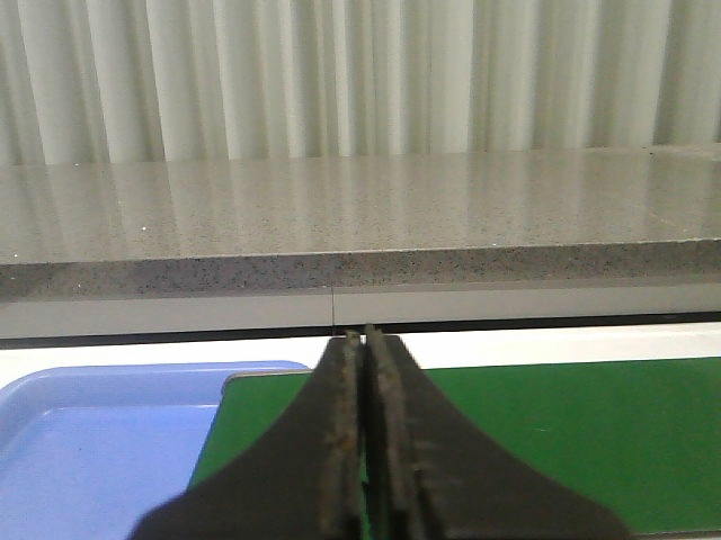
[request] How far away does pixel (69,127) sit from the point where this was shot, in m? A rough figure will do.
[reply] 1.11 metres.
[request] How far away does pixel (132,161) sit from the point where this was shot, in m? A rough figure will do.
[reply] 1.13 metres.
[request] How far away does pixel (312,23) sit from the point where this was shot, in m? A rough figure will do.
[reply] 1.04 metres.
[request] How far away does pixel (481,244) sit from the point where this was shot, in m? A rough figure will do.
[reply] 0.57 metres.
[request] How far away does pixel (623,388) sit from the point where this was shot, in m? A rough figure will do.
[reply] 0.37 metres.
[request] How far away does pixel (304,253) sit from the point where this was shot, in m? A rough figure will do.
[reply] 0.57 metres.
